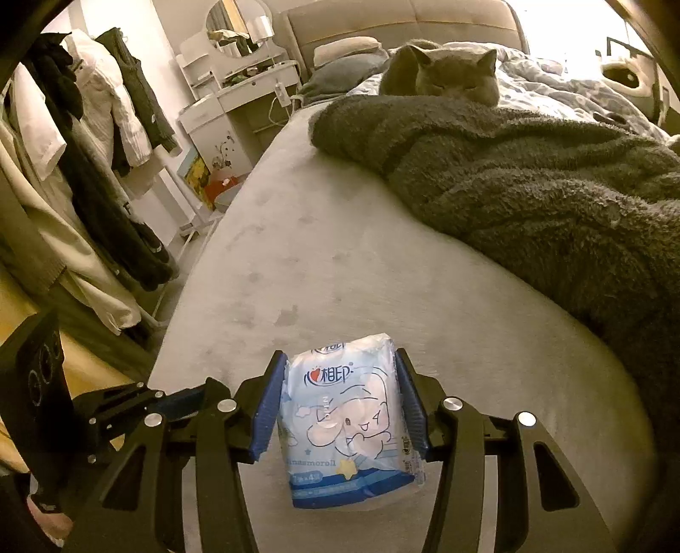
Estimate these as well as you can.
what depth is the surface at (494, 126) at Roughly 195 millimetres.
Estimate the distance between the camera and the surface at (129, 371). Roughly 672 millimetres.
Estimate the distance between the camera and the surface at (182, 106). Roughly 1144 millimetres.
